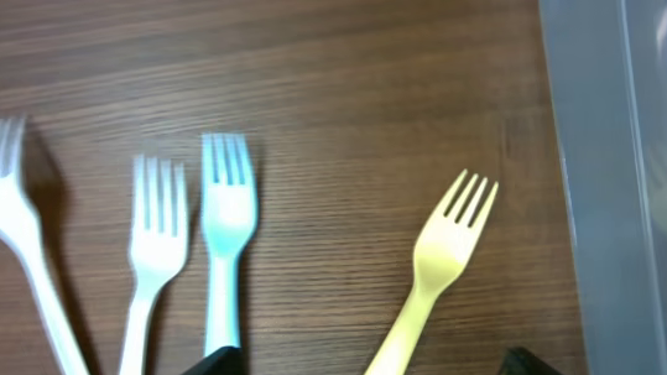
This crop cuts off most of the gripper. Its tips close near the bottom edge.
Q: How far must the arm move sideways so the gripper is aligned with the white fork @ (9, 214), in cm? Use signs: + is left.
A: +16.7
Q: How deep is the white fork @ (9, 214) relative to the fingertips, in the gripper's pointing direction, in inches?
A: 3.7
